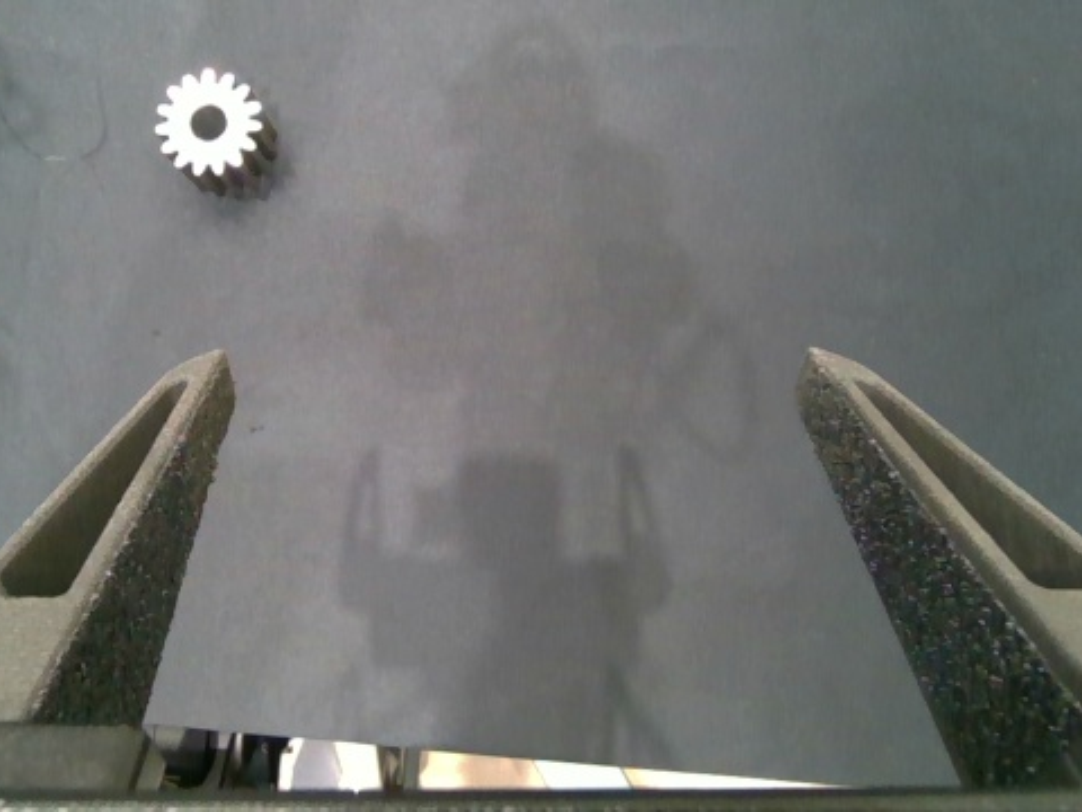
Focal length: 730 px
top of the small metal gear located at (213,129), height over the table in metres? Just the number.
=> 0.026
